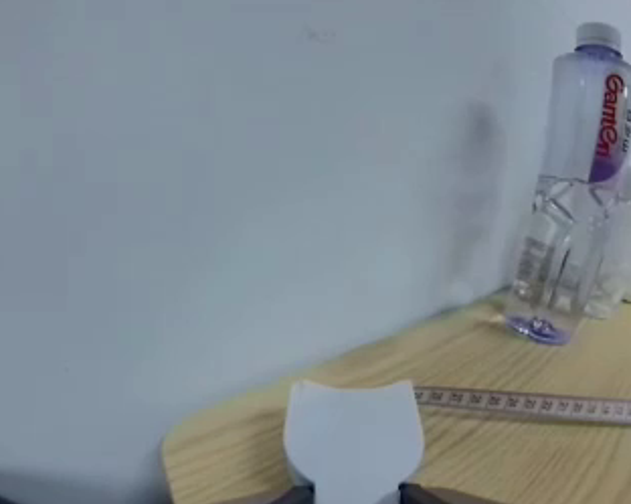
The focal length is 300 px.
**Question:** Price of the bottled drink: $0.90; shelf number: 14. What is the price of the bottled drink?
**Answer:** The bottled drink costs $0.90.

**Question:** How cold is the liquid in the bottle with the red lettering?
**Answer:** The photo can't show the liquid's temperature, so I can't tell.

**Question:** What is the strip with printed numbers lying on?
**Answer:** The numbered strip is lying on the wood-grain surface.

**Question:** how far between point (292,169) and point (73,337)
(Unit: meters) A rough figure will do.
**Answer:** 0.12

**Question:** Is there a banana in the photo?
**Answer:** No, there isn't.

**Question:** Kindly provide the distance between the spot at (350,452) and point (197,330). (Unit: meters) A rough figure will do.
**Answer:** 0.09

